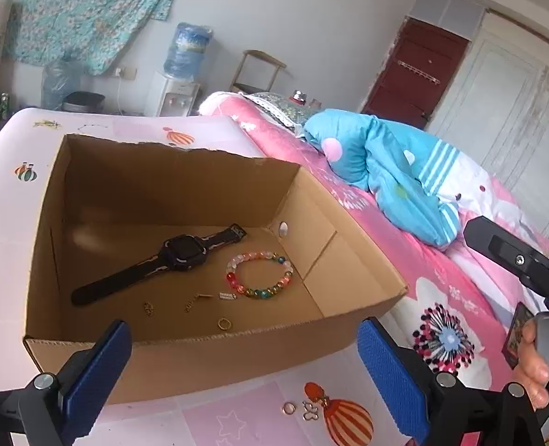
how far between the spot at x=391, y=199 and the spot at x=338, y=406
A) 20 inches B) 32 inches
A

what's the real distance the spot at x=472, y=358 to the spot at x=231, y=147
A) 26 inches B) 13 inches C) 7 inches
A

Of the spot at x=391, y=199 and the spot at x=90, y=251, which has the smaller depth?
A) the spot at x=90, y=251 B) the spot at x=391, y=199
A

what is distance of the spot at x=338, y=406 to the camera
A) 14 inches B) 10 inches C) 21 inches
B

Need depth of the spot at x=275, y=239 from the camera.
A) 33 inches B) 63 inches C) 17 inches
C

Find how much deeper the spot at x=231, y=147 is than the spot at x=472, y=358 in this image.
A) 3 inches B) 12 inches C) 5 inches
B

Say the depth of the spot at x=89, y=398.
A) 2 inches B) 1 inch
A

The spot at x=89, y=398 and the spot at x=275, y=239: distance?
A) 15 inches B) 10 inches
A

